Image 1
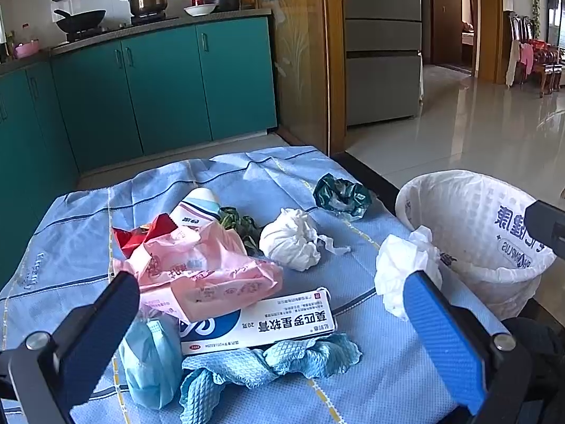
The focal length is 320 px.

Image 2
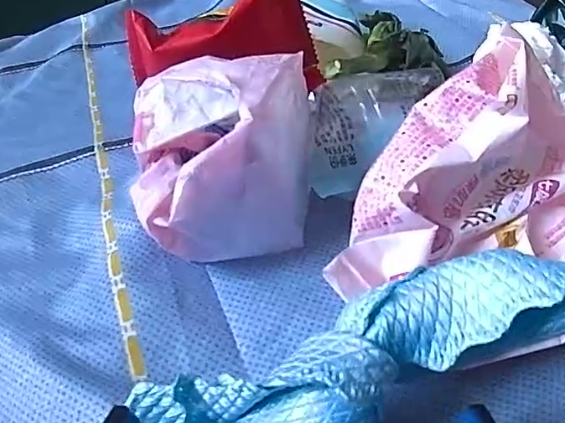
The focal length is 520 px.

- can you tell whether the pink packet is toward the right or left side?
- Right.
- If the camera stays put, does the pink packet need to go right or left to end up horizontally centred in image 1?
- Right.
